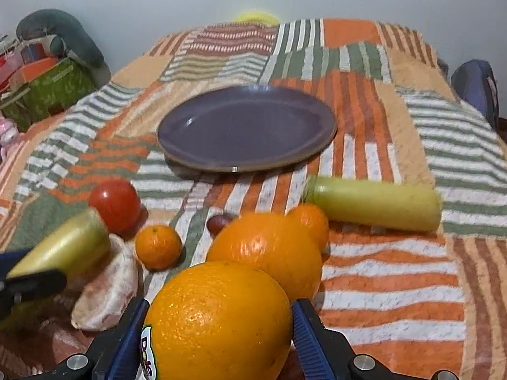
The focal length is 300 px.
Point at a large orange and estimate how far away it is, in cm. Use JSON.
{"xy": [270, 242], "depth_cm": 14.9}
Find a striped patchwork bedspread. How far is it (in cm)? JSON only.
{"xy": [454, 314], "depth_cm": 13.3}
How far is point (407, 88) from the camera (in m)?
0.345
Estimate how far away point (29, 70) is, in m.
1.133
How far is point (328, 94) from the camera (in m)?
0.334
